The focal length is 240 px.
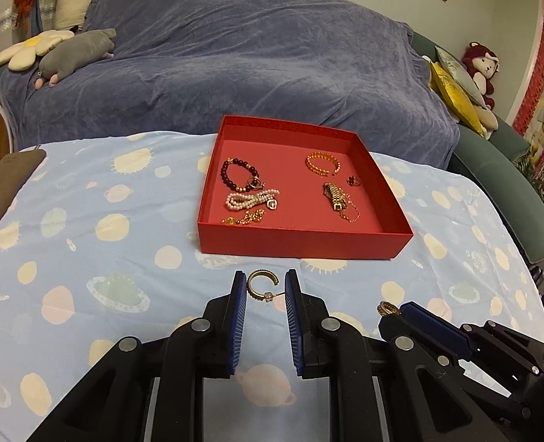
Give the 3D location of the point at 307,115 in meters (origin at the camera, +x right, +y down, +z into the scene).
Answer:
(0.127, -0.377, 0.801)

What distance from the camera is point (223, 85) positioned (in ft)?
2.33

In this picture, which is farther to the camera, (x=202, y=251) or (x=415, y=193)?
(x=415, y=193)

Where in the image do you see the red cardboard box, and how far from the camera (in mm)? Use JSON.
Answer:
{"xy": [297, 240], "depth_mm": 240}

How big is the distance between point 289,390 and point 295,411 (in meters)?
0.02

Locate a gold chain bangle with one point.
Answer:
(323, 163)

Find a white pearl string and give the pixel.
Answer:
(250, 200)

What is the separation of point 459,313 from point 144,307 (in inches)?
15.23

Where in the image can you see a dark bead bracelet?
(238,174)

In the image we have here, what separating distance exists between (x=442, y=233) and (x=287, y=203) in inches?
10.96

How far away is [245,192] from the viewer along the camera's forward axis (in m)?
0.33

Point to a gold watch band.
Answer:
(335, 197)

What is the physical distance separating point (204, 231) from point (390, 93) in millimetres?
1087

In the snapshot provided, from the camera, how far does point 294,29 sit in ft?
3.01

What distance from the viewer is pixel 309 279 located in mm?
250

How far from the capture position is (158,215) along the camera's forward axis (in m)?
0.27

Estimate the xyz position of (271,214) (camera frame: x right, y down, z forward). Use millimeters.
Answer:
(-1, -8, 304)

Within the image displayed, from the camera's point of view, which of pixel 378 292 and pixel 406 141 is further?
pixel 406 141

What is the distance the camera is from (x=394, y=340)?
0.220 ft

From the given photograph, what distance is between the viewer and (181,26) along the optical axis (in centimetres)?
82.2

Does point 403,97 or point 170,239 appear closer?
point 170,239

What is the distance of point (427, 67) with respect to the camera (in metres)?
1.06
